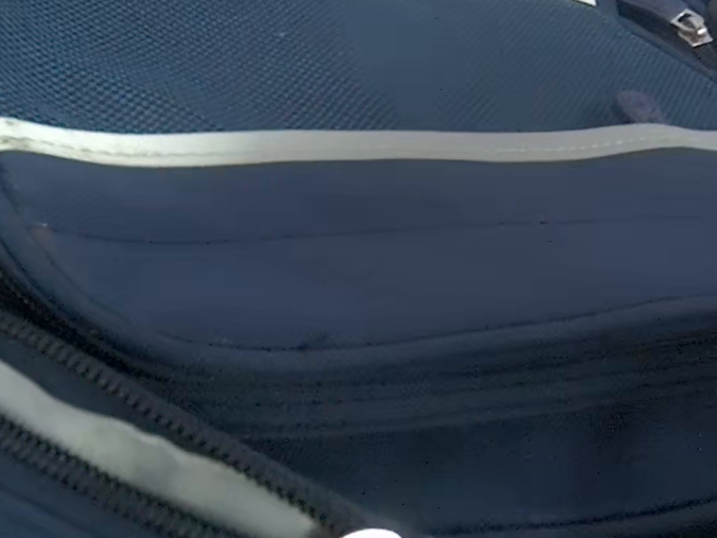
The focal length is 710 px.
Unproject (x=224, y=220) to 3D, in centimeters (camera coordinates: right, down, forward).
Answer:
(-2.9, -0.9, 14.7)

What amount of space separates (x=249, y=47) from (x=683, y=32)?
0.183 m

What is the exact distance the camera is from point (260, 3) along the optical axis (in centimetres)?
18.2

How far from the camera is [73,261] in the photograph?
0.128 m

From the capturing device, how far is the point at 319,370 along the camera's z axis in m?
0.135

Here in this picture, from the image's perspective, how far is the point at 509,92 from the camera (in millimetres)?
200

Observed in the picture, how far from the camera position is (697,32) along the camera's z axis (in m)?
0.284

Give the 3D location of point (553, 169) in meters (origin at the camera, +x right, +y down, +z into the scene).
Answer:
(0.047, -0.024, 0.189)

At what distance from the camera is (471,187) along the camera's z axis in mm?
175

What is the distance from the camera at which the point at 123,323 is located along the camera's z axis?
0.124 metres

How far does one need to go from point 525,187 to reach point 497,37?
5.2cm

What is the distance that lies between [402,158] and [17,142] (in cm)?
8.7

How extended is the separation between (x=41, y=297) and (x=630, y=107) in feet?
0.558

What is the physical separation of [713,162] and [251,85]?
0.436 ft

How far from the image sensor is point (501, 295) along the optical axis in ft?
0.520

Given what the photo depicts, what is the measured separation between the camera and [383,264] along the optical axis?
15.3 cm

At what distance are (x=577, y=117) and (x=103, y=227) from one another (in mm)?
134

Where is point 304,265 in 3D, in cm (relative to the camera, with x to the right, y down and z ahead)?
(-1.2, -0.1, 14.7)
